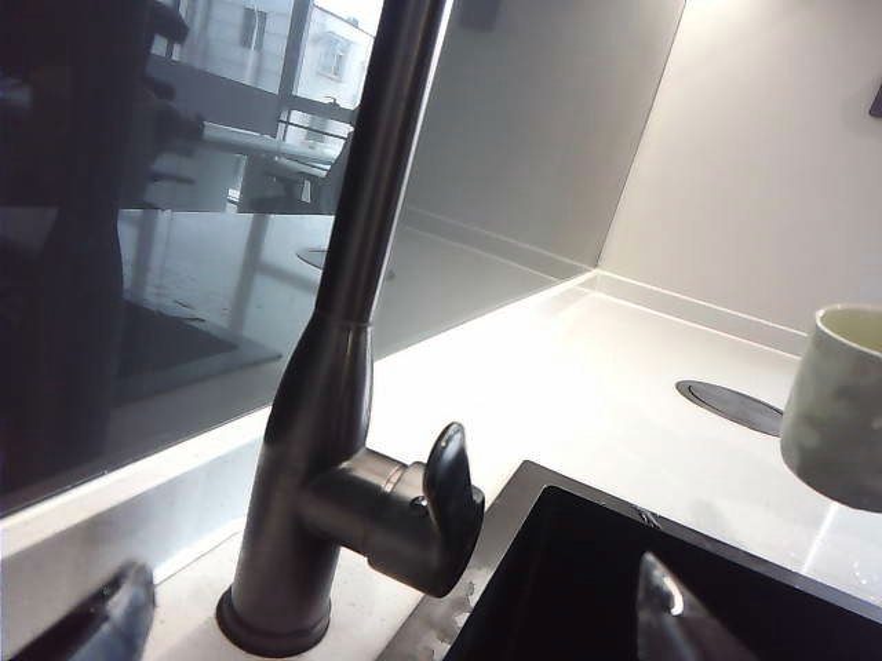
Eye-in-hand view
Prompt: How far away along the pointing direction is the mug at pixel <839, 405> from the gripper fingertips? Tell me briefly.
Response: 0.231 meters in the pointing direction.

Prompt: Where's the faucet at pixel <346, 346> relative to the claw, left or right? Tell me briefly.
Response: Left.

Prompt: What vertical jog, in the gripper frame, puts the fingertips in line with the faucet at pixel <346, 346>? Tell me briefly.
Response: You'd move 0.040 meters down.

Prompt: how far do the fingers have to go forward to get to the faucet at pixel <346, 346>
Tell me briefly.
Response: 0.139 meters along the approach axis.

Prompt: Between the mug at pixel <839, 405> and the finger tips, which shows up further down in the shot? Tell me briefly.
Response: The finger tips are further down in the shot.

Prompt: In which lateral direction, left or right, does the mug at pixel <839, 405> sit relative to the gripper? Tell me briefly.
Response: Going by the photo, right.

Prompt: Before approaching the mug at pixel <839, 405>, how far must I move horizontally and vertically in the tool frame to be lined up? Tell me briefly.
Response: You'd move 0.228 meters right and 0.131 meters down.

